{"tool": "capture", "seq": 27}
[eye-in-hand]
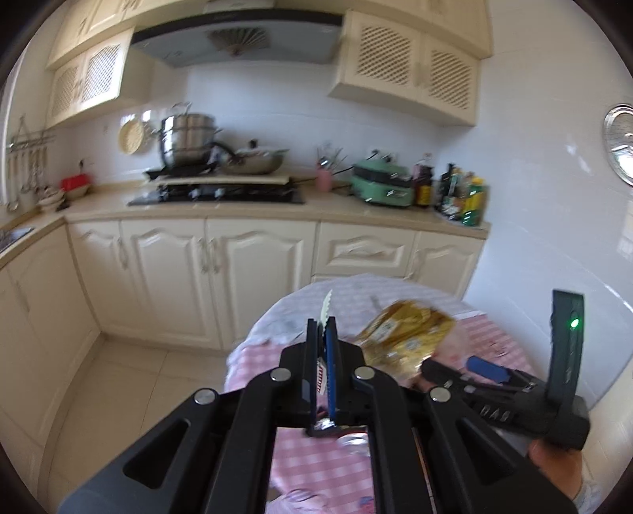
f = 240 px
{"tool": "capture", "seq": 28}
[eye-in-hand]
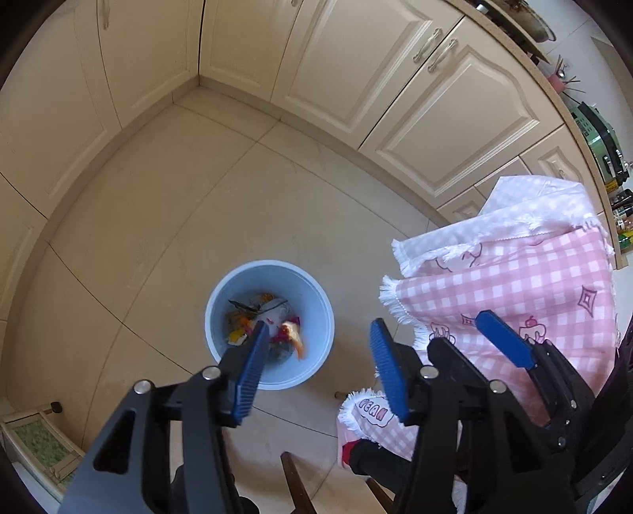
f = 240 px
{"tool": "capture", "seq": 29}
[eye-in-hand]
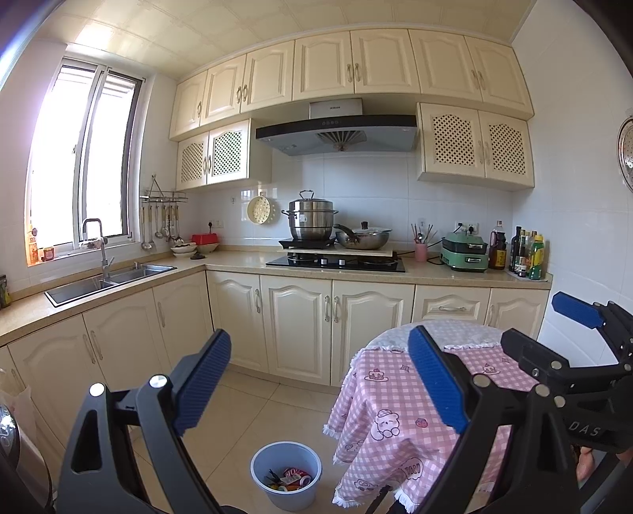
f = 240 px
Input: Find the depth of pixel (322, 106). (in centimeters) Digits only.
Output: 121.2
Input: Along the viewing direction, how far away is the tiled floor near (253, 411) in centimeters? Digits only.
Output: 117.4
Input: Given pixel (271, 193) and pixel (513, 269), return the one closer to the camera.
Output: pixel (513, 269)
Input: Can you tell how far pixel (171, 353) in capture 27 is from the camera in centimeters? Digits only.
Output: 107.3
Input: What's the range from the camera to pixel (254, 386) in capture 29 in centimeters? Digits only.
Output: 140.0
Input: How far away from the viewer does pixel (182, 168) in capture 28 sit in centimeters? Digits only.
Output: 70.2
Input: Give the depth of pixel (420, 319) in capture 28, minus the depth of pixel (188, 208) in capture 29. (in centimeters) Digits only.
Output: -154.0
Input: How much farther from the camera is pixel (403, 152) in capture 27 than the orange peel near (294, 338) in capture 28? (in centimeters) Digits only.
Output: 68.8
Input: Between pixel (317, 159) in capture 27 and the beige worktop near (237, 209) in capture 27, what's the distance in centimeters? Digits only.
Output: 62.4
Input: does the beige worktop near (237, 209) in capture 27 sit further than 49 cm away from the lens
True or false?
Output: true
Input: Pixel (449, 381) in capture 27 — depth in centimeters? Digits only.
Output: 14.7
